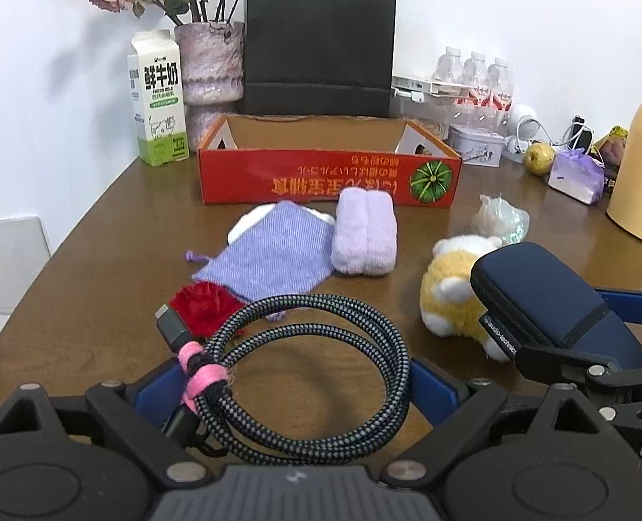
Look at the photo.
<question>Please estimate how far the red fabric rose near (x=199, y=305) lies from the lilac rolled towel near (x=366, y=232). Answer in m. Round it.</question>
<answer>0.15 metres.</answer>
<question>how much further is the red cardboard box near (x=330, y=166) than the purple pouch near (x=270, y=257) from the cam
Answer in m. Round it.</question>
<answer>0.10 metres.</answer>
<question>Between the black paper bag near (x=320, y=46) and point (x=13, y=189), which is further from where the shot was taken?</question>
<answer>Point (x=13, y=189).</answer>
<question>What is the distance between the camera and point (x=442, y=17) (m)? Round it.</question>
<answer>0.64 metres.</answer>
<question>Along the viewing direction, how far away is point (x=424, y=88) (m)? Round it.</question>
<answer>0.60 metres.</answer>
